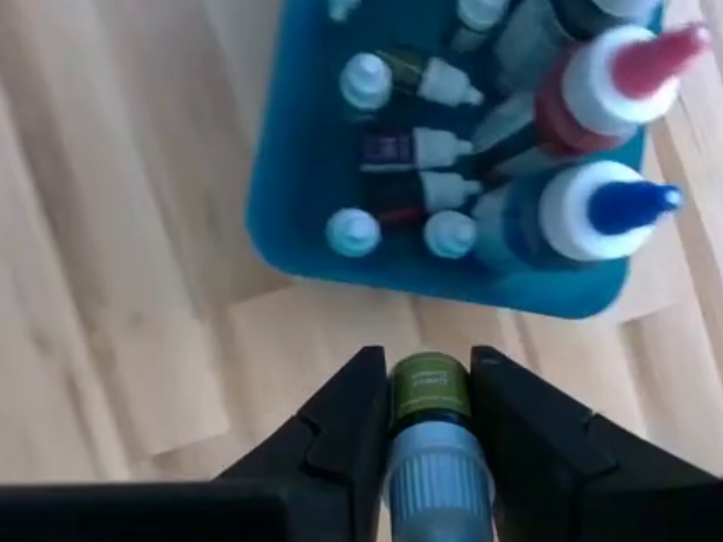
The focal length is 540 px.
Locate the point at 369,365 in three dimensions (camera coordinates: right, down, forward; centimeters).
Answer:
(0.1, 1.6, 9.4)

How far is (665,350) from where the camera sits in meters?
0.251

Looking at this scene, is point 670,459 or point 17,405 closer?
point 670,459

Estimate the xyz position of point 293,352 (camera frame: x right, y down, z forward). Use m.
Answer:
(-0.029, 0.035, 0.233)

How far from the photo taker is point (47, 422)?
0.222 meters

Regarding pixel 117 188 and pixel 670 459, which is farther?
pixel 117 188

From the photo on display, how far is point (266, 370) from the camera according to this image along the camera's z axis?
23.2cm

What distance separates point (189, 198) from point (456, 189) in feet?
0.361

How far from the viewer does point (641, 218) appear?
0.430 feet

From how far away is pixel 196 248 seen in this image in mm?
229

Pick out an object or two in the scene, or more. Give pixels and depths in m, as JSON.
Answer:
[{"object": "teal box", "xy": [322, 189], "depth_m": 0.230}]

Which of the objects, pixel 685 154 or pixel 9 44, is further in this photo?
pixel 685 154

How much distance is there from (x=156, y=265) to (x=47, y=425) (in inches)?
3.05

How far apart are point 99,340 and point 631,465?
0.704 feet

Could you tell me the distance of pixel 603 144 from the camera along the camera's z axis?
0.162m

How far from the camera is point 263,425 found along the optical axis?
0.232 meters

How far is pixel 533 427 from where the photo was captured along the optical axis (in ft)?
0.231

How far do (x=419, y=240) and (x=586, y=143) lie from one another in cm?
8.4
